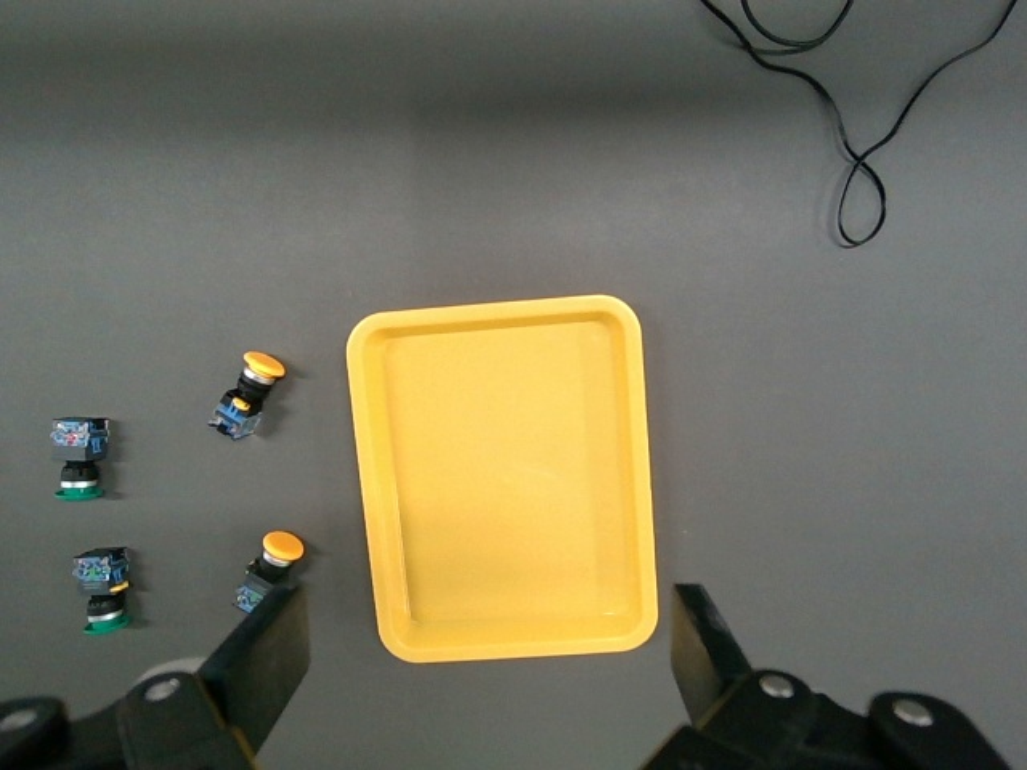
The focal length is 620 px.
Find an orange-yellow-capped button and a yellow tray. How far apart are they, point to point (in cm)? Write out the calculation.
Orange-yellow-capped button: at (265, 364), depth ≈ 57.5 cm
Yellow tray: at (501, 413), depth ≈ 58.7 cm
Difference in the image plane ≈ 22.3 cm
Depth difference = 58.7 - 57.5 = 1.2 cm
Straight-line distance = sqrt(difference in the image plane^2 + depth difference^2) = sqrt(22.3^2 + 1.2^2) = 22.3 cm
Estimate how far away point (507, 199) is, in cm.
56.9
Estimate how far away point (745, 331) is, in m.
0.572
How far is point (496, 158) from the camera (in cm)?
56.6
